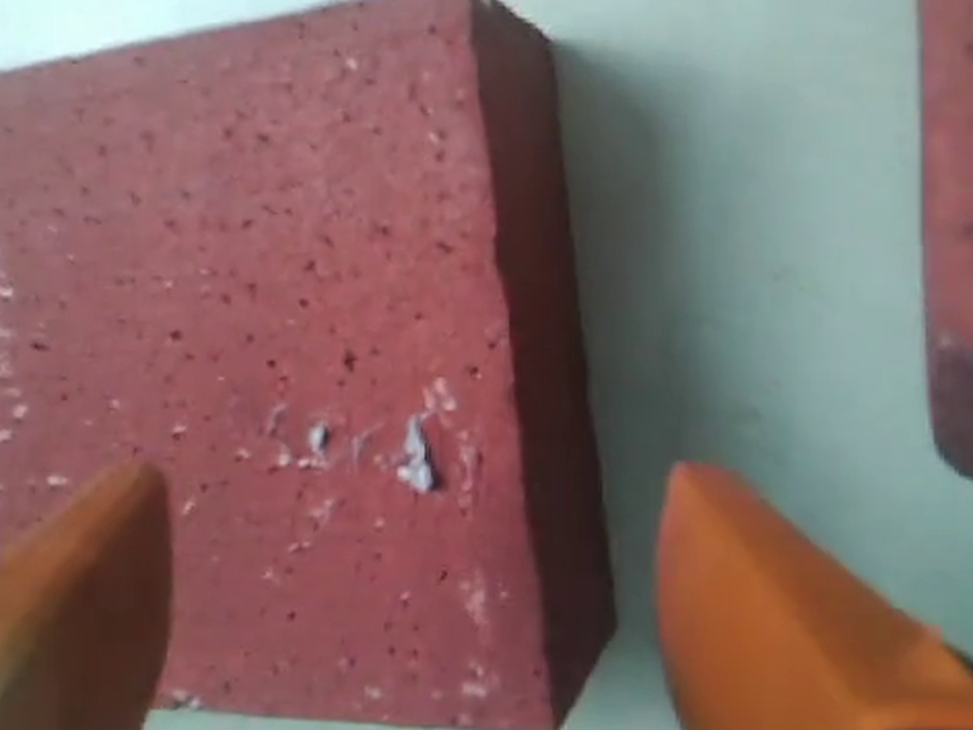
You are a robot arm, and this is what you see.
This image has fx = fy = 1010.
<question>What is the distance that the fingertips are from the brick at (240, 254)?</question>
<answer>The gap is 6.9 cm.</answer>
